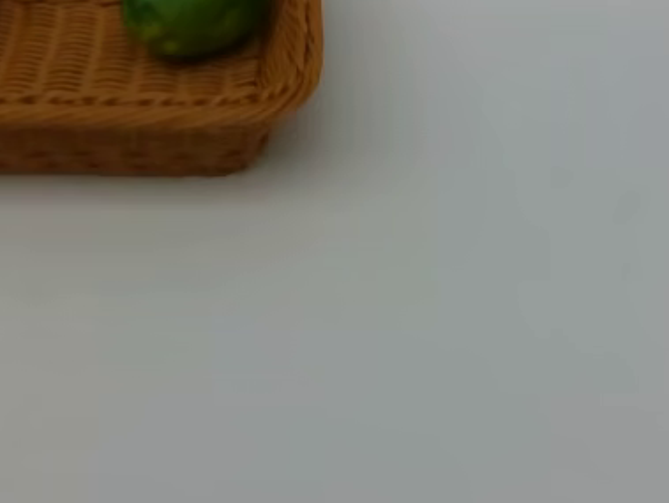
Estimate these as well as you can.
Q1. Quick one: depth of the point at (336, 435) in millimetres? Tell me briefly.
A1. Depth: 439 mm.

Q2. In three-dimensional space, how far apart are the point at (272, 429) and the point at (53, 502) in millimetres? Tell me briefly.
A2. Somewhere around 91 mm.

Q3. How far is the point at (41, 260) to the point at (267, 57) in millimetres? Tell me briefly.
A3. About 170 mm.

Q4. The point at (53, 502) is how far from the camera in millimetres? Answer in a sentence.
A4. The point at (53, 502) sits about 417 mm away.

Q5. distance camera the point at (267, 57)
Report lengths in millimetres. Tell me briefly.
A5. 585 mm or so.

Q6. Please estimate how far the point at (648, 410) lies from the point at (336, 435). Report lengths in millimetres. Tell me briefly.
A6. approx 132 mm

